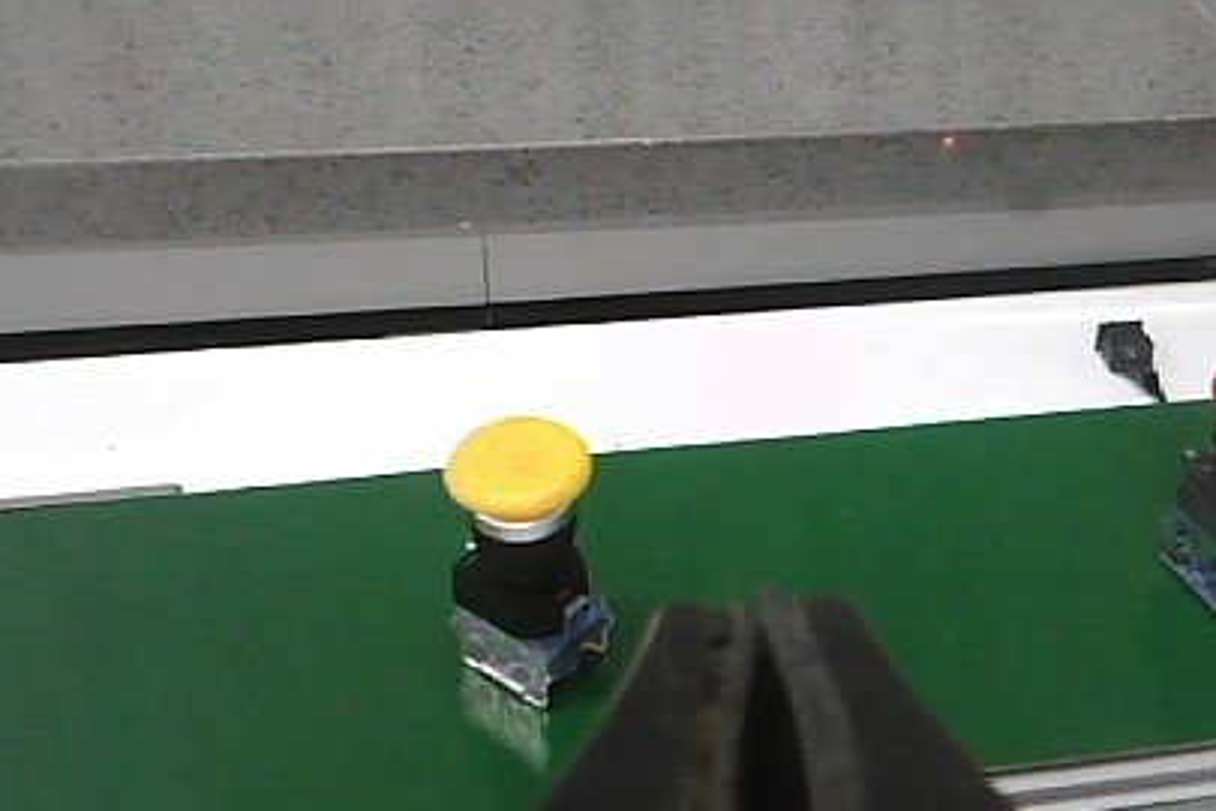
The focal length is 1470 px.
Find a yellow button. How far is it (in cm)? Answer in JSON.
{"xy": [520, 470], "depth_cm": 37.0}
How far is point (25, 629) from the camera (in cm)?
42.9
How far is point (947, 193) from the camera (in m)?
0.667
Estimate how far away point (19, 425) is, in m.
0.611
